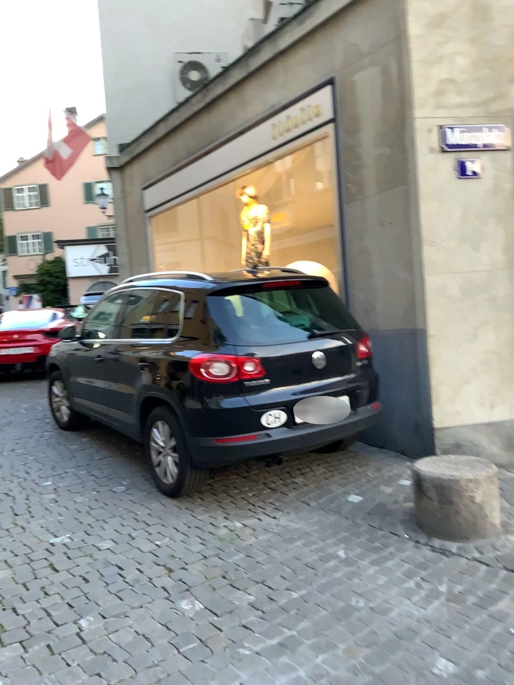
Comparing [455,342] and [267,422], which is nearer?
[267,422]

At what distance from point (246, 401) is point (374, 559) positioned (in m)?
1.24

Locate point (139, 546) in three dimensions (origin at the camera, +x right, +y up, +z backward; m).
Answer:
(-0.68, -1.22, -3.31)

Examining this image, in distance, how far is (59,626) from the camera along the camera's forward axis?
2506 mm

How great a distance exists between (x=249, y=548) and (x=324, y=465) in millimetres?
1543

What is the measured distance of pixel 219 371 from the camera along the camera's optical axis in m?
3.80

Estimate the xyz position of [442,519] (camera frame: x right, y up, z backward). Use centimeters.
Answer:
(111, -110, -339)

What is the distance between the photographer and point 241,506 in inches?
154

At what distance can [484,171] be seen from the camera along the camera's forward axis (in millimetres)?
4570

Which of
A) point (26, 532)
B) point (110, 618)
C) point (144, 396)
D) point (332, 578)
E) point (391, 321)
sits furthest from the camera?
point (391, 321)

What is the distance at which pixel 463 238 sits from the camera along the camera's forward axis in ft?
15.0

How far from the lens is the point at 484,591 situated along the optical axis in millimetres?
2797

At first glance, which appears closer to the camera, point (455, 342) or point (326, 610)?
point (326, 610)

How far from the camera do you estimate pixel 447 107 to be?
4.51 metres

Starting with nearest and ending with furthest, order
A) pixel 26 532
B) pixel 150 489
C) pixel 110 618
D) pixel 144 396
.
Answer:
pixel 110 618
pixel 26 532
pixel 150 489
pixel 144 396

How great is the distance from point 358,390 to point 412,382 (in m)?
0.73

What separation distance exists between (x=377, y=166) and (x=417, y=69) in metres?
0.82

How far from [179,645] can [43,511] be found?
73.0 inches

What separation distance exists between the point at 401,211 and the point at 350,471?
2162 millimetres

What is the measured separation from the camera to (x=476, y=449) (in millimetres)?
4430

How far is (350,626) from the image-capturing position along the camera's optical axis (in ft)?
8.22

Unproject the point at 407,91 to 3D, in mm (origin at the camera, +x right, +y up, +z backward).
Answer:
(1205, 1947, -4547)

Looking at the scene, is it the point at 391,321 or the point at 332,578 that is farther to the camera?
the point at 391,321
